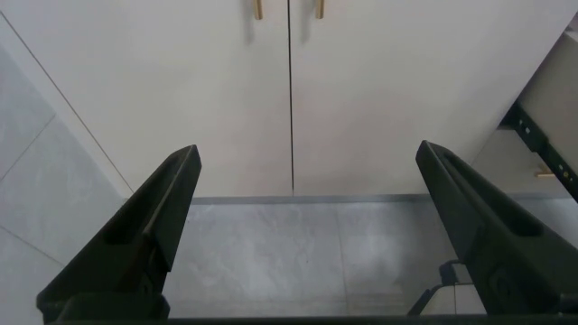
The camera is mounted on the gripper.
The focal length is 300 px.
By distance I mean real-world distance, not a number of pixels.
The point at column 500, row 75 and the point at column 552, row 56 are 8 centimetres apart.
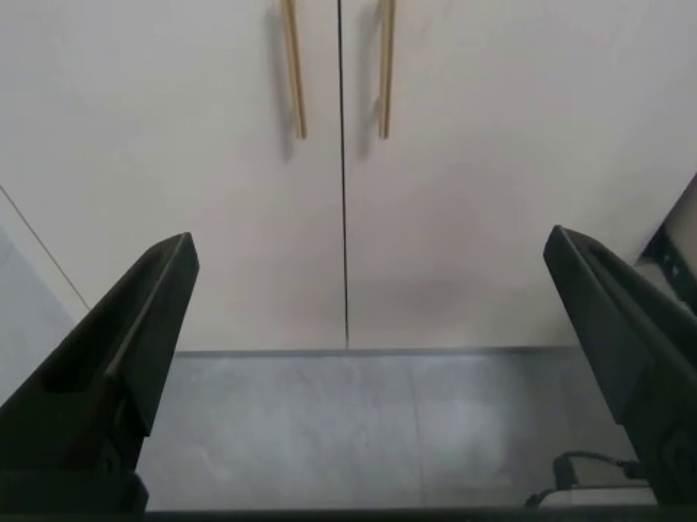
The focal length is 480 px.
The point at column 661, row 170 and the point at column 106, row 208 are 61 centimetres apart.
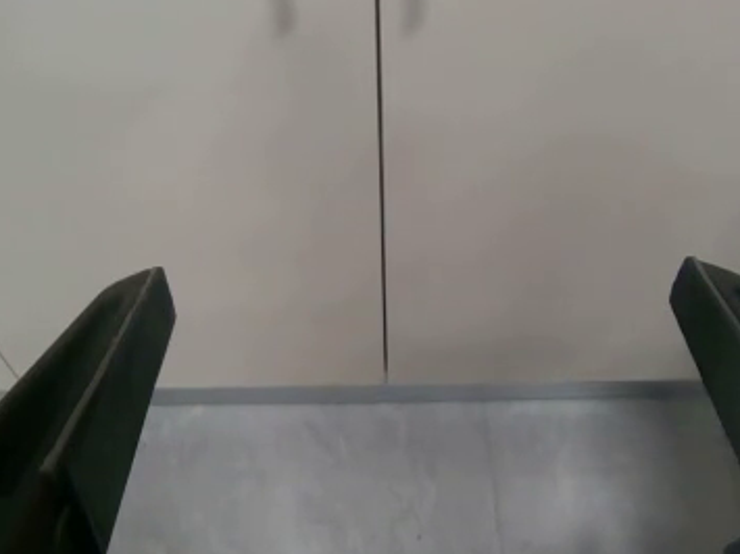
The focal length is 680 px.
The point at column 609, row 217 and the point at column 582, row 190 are 4 centimetres apart.
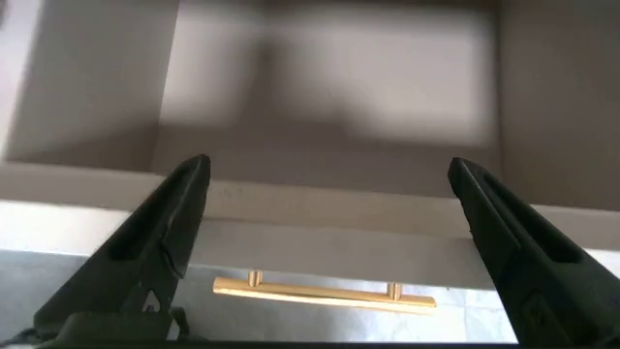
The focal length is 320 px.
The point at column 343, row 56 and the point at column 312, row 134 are 9 centimetres apart.
